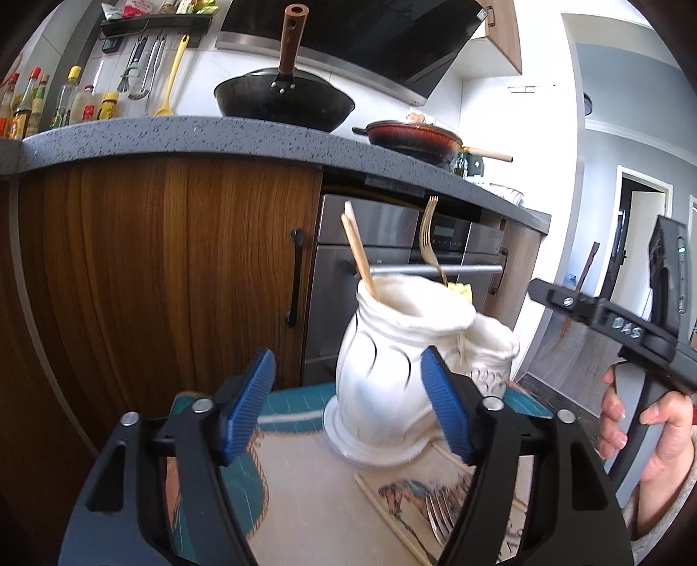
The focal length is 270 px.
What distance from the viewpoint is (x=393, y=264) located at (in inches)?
19.29

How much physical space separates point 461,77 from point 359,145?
1363mm

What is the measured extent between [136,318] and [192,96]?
73.9 centimetres

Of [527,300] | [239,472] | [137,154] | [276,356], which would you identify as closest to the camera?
[239,472]

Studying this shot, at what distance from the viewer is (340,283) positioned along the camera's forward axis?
0.442 m

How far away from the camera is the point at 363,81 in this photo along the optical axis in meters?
0.826

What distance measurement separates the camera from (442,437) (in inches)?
9.20

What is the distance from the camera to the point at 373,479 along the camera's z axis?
0.184m

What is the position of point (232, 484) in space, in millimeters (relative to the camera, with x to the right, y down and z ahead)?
(-87, 154, 152)

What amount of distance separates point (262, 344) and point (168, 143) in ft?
1.047

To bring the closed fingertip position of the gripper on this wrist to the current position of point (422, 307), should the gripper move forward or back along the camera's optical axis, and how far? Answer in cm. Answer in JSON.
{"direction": "forward", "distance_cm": 7.3}

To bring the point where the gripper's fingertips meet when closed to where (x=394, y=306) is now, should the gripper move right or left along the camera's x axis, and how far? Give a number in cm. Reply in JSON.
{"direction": "right", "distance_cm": 3.9}

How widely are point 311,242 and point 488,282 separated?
1.955 ft

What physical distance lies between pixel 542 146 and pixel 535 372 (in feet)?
4.042

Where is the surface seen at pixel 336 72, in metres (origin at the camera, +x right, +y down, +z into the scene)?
(-0.029, -0.802, 0.774)

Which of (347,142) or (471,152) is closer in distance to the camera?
(347,142)

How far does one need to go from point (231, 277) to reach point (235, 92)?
1.354 ft

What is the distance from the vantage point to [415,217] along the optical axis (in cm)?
47.8

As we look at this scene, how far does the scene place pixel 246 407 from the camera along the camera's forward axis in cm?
8.1

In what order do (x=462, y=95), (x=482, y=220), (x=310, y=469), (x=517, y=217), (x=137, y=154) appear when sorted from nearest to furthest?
(x=310, y=469) → (x=137, y=154) → (x=517, y=217) → (x=482, y=220) → (x=462, y=95)

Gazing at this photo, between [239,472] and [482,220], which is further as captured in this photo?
[482,220]

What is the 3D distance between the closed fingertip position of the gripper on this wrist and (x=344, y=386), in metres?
0.063

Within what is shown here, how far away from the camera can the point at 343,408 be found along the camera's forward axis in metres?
0.191

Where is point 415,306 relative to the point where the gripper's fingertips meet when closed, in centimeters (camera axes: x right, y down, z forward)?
(5.6, -1.8, 7.7)

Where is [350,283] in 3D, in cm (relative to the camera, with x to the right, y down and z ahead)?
(0.9, -0.4, 45.3)

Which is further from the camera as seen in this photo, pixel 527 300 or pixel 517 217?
pixel 527 300

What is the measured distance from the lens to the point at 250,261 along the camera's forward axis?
1.145 feet
